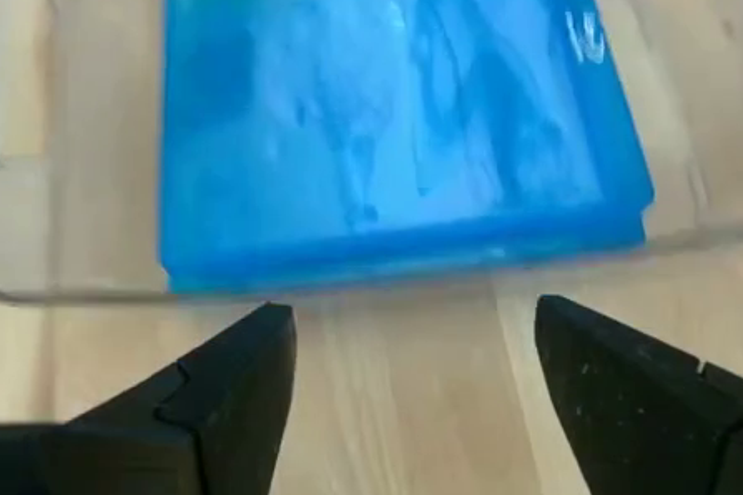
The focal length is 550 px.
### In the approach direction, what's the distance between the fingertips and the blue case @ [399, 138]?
0.094 m

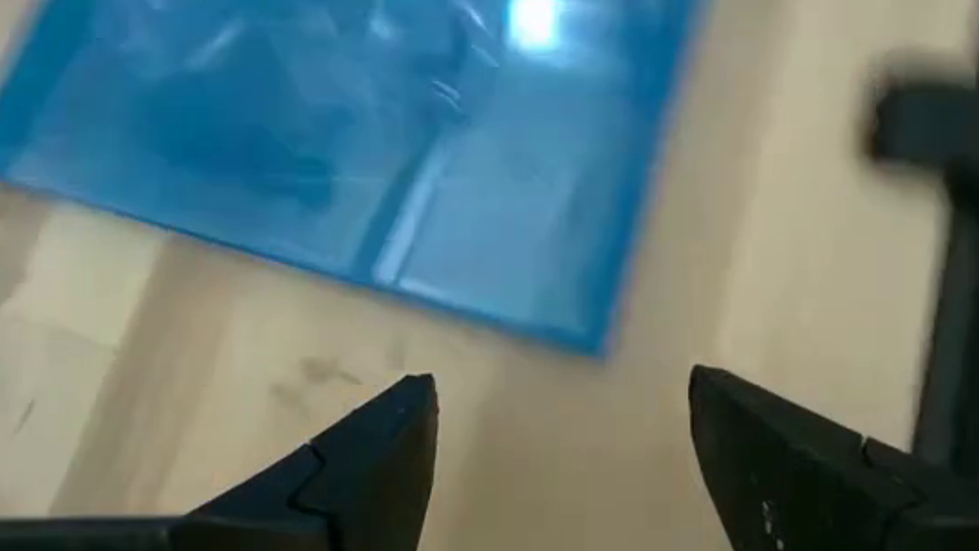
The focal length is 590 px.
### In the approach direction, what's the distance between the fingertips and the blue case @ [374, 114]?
0.055 m

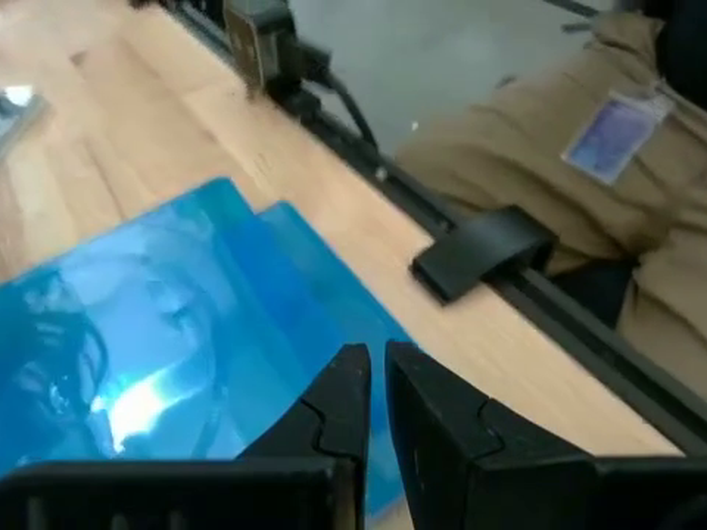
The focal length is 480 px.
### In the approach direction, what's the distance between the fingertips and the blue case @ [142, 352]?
0.054 m

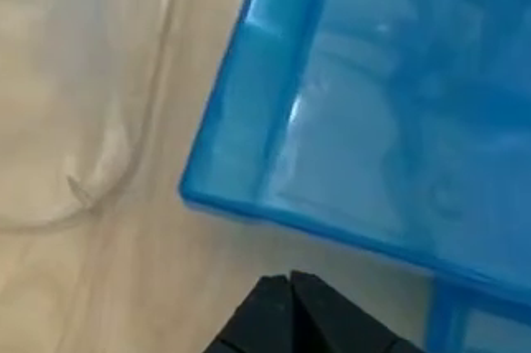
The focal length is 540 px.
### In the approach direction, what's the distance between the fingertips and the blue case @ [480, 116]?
0.048 m

